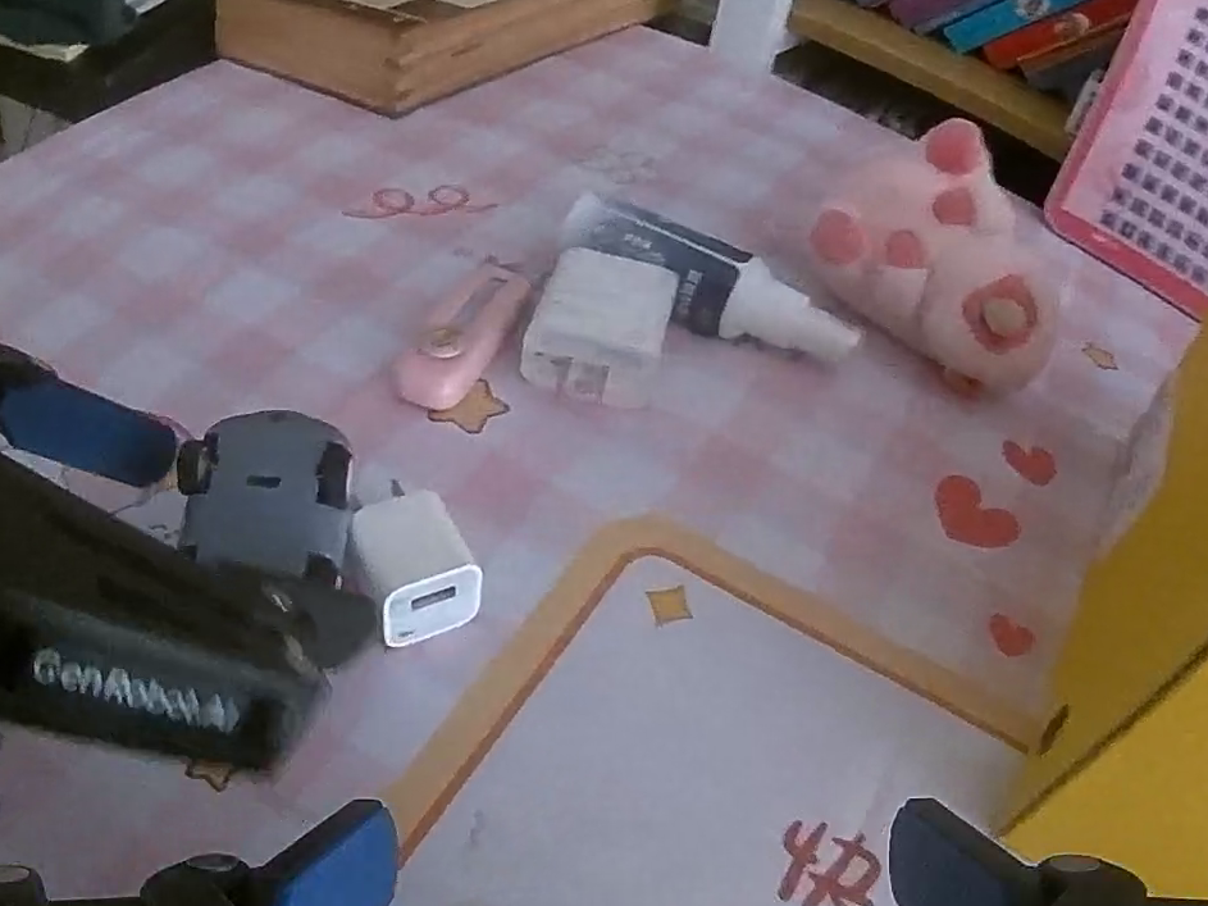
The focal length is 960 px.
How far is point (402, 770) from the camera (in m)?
0.227
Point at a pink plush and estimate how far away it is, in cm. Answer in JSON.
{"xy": [916, 238], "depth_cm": 32.8}
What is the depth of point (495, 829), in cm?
22.2
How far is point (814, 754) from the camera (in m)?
0.251
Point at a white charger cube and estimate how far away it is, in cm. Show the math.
Pixel: (418, 569)
Edge pixels: (391, 498), (443, 632)
Span in the image = √((443 - 391)² + (632 - 498)²) = 144 px
Actual span ≈ 3.7 cm
Distance = focal length × actual span / span in the image = 960 × 3.7 / 144 = 24.7 cm
